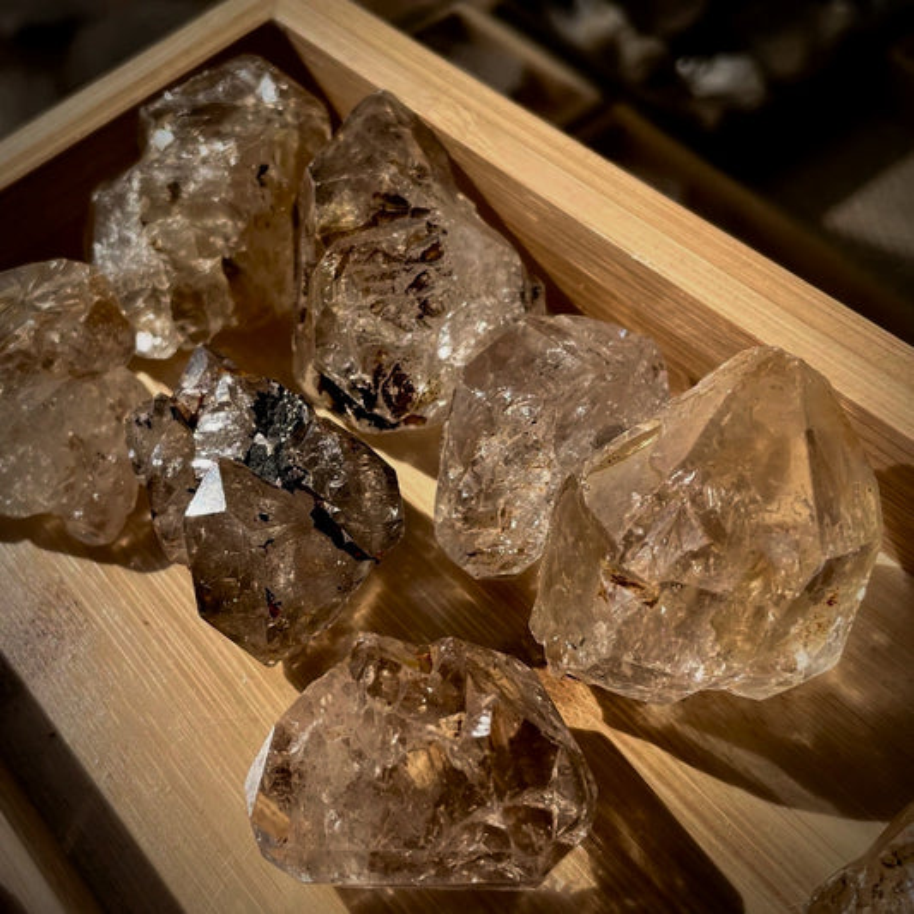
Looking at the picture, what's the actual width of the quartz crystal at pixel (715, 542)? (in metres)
0.038 metres
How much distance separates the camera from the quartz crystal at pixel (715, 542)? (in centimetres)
21.1 centimetres
